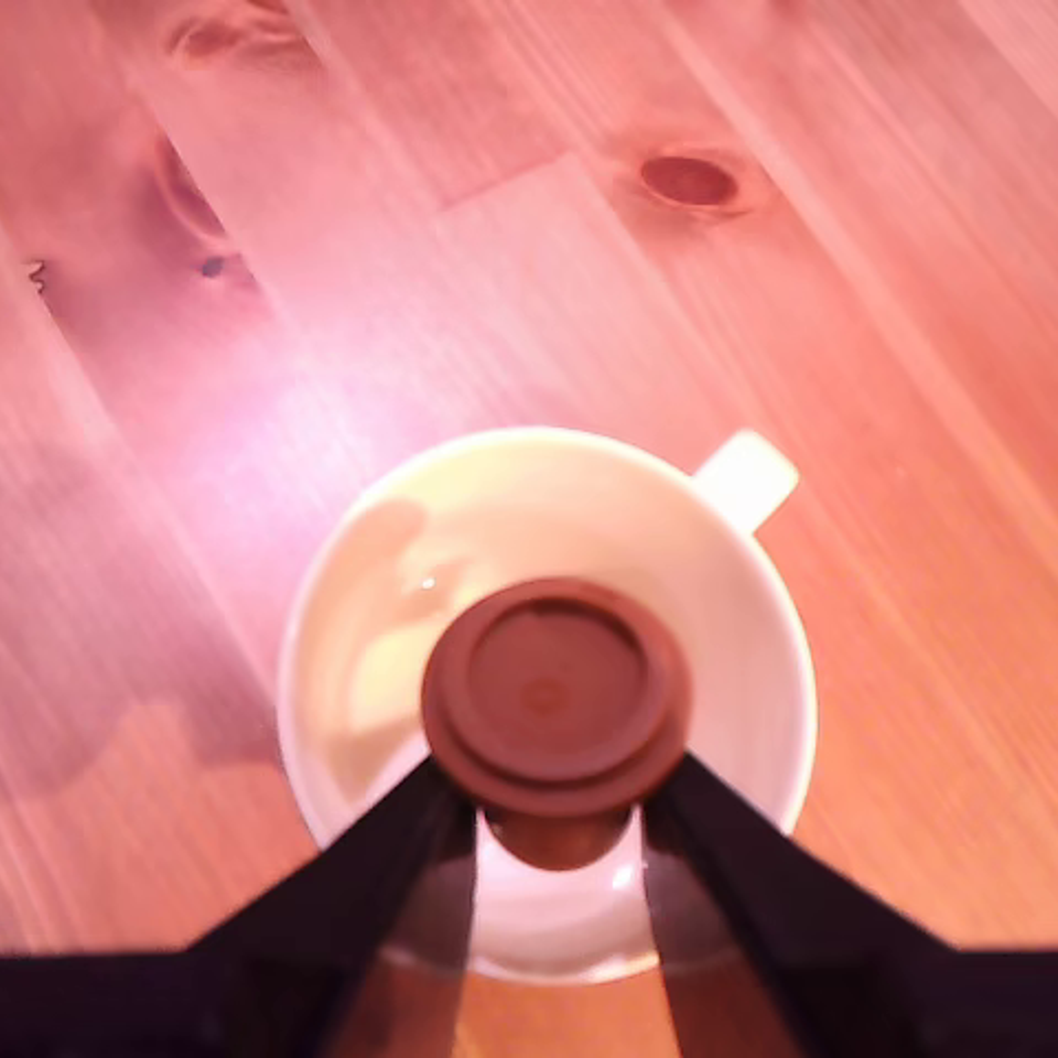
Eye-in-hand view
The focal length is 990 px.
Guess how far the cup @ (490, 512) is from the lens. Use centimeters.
16.4
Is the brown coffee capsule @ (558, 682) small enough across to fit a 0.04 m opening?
Yes
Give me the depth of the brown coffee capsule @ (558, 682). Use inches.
3.9
